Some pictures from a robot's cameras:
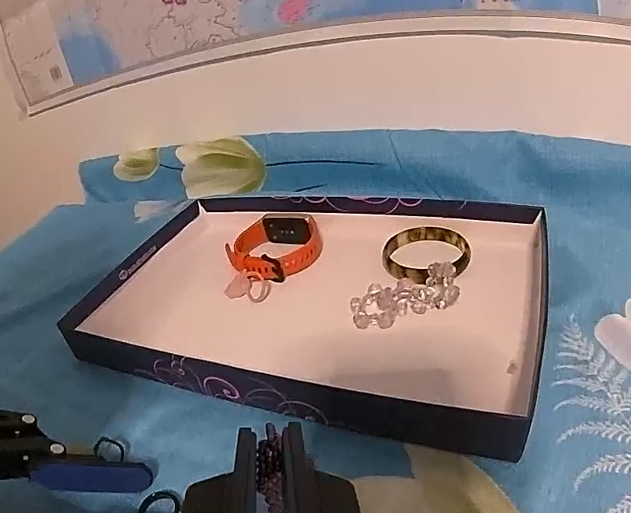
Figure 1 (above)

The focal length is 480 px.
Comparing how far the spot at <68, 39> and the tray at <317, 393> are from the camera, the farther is the spot at <68, 39>.
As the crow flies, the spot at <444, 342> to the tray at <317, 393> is 87 millimetres.
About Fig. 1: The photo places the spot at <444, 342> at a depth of 257 millimetres.
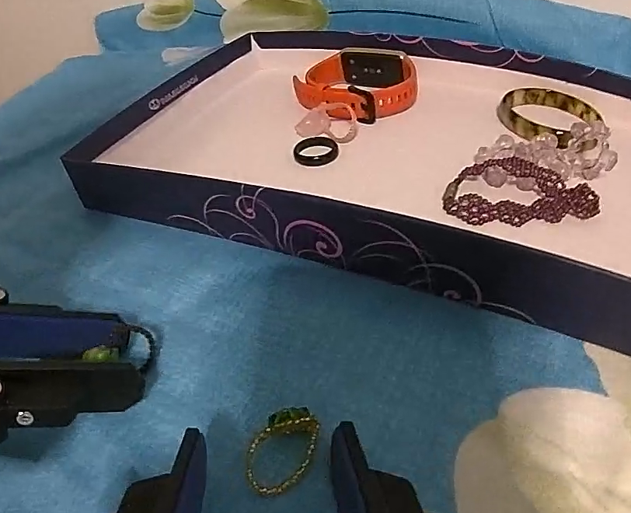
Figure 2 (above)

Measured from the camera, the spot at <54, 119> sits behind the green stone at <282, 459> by 226 millimetres.
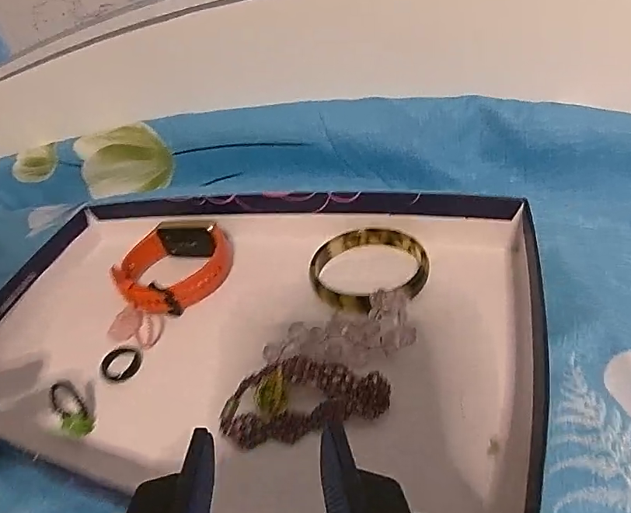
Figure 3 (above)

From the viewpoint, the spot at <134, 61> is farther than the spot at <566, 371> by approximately 207 millimetres.
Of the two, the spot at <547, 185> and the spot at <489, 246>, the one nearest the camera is the spot at <489, 246>.
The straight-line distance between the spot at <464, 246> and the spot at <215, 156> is 230 millimetres.
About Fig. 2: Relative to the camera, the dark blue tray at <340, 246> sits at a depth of 164 millimetres.
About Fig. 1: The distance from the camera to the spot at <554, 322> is 252 millimetres.
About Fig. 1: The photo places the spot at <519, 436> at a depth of 174 millimetres.
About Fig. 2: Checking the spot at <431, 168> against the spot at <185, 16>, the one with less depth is the spot at <431, 168>.
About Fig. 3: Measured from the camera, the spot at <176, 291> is 241 millimetres away.
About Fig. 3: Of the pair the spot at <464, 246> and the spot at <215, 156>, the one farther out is the spot at <215, 156>.
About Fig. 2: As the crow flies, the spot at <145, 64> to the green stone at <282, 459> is 402 millimetres.
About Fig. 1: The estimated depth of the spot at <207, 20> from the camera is 461 millimetres.
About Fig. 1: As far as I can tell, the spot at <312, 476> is 90 millimetres from the camera.
